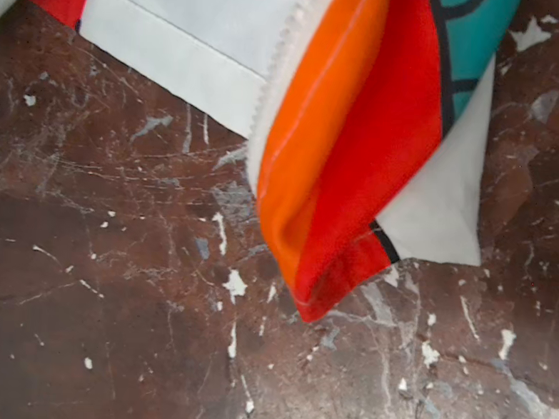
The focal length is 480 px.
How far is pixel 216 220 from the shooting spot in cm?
21.0

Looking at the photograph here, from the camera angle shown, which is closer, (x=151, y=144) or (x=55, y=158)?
(x=151, y=144)

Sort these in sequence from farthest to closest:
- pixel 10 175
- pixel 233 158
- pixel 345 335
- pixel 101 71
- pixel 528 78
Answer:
pixel 10 175 > pixel 101 71 > pixel 233 158 > pixel 345 335 > pixel 528 78

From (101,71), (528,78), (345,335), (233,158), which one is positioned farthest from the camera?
(101,71)

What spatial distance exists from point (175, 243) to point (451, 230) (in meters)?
0.119

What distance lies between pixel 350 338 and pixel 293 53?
0.105m

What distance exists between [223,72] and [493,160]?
11.1cm

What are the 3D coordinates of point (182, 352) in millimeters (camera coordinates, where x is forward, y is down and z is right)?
(219, 57, -38)

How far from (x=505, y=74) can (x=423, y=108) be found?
5.1cm

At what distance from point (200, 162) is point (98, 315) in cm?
8.2

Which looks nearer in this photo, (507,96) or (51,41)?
(507,96)

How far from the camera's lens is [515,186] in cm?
15.3

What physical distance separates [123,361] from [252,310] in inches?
2.68

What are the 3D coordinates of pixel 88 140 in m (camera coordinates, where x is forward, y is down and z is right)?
(0.239, -0.028, -0.079)

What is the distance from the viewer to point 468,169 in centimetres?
14.8

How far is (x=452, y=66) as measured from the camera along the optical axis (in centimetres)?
12.1

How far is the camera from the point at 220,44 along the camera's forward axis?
20.5 cm

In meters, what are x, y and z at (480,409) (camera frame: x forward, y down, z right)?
(0.160, 0.067, 0.072)

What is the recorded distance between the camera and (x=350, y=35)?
114mm

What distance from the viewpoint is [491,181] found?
156 mm

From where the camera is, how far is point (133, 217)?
0.751 feet

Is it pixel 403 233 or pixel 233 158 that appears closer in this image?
pixel 403 233

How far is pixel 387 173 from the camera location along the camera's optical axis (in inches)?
5.14
